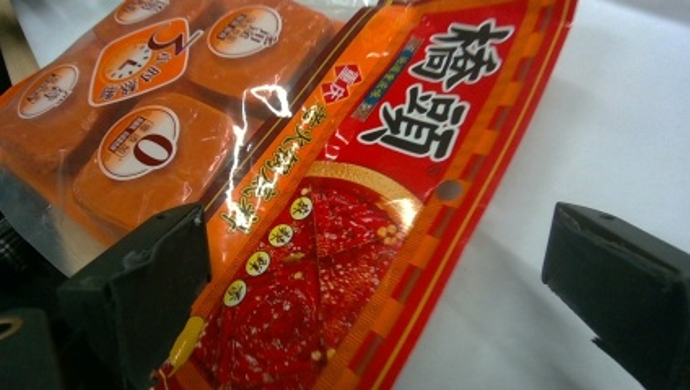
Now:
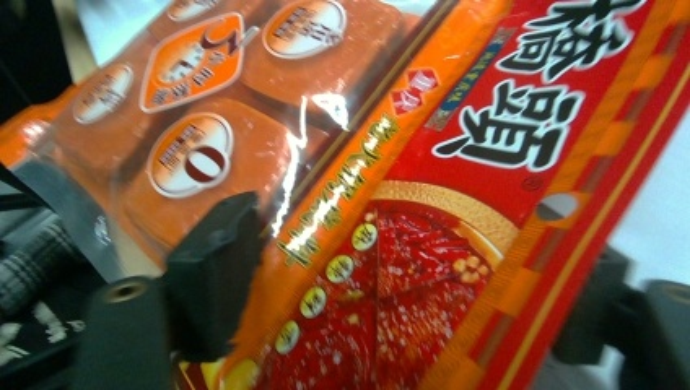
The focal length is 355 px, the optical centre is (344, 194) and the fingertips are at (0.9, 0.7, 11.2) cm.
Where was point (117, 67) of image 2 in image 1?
[64, 66]
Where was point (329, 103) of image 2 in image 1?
[266, 94]
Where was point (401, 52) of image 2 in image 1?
[329, 50]
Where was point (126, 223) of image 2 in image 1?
[73, 208]
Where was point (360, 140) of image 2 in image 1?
[294, 125]
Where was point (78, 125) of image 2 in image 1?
[22, 121]
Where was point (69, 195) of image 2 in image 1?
[11, 190]
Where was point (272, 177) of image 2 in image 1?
[216, 159]
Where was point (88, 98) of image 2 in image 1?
[32, 95]
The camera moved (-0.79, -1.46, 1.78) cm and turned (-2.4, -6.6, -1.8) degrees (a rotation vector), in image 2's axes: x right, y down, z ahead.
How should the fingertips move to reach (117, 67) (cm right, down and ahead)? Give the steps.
Same point in image 1: (64, 66)
Lens distortion: small
Corrected for the turn = (64, 66) rotated by (2.4, 6.6, 1.8) degrees = (125, 52)
Disparity in y = 52 - 67 = -15 px
Pixels from centre = 52 - 194 = -142 px
Depth = (focal length × move down - pixels from centre × move ahead) / disparity = (355 × (-1.46) - (-142) × 1.78) / (-15) = (-518.3 - (-252.76)) / (-15) = -265.54 / (-15) = 17.7 cm
Right of the camera = (x - centre x) × depth / focal length = (117 - 344) × 17.7 / 355 = -11.3 cm
Down from the camera = (y - centre y) × depth / focal length = (67 - 194) × 17.7 / 355 = -6.3 cm
From the fingertips = (right, down, depth) - fingertips = (-11.3, -6.3, 17.7) - (0.9, 0.7, 11.2) = (-12.2, -7.0, 6.5) cm
Between the fingers? no
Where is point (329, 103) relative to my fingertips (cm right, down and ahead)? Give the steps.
Same point in image 1: (266, 94)
Lens distortion: small
Corrected for the turn = (266, 94) rotated by (2.4, 6.6, 1.8) degrees = (311, 78)
Disparity in y = 78 - 103 = -25 px
Pixels from centre = 78 - 194 = -116 px
Depth = (focal length × move down - pixels from centre × move ahead) / disparity = (355 × (-1.46) - (-116) × 1.78) / (-25) = (-518.3 - (-206.48)) / (-25) = -311.82 / (-25) = 12.5 cm
Right of the camera = (x - centre x) × depth / focal length = (329 - 344) × 12.5 / 355 = -0.5 cm
Down from the camera = (y - centre y) × depth / focal length = (103 - 194) × 12.5 / 355 = -3.2 cm
From the fingertips = (right, down, depth) - fingertips = (-0.5, -3.2, 12.5) - (0.9, 0.7, 11.2) = (-1.4, -3.9, 1.3) cm
Between the fingers? no
